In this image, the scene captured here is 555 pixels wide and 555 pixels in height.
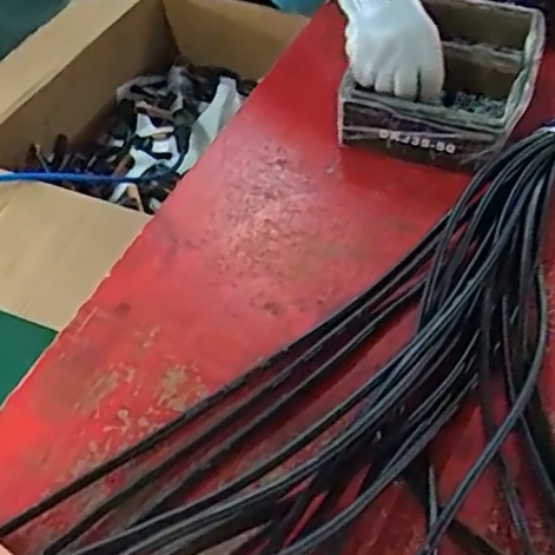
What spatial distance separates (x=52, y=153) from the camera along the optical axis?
1100mm

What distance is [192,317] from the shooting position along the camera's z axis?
2.190ft

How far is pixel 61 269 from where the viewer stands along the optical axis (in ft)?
2.734

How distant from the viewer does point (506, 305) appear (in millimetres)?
641

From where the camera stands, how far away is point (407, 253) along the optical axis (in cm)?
70.9

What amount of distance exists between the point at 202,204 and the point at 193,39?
604 millimetres

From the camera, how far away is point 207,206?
75.8 centimetres

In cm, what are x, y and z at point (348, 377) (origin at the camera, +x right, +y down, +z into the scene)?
(5.8, 8.3, 60.2)

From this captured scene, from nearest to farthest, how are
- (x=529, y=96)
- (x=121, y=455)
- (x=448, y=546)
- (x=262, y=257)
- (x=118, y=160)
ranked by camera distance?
(x=448, y=546) < (x=121, y=455) < (x=262, y=257) < (x=529, y=96) < (x=118, y=160)

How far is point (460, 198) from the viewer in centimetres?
74.6

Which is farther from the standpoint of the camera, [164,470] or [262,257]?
[262,257]

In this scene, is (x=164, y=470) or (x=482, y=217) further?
(x=482, y=217)

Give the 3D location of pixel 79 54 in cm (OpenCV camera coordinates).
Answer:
(-33.4, -37.5, 120.6)

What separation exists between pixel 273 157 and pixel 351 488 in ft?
1.299

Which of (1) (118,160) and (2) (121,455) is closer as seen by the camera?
(2) (121,455)

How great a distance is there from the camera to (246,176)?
78.1cm

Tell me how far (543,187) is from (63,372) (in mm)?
503

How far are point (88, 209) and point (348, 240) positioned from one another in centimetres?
33.8

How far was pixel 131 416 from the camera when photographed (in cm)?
60.0

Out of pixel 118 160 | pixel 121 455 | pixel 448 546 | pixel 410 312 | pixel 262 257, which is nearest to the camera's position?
pixel 448 546

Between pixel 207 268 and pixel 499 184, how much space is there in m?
0.308

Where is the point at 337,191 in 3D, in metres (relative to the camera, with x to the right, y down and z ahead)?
(0.065, -0.093, 0.780)

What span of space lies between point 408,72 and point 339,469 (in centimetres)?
45.5
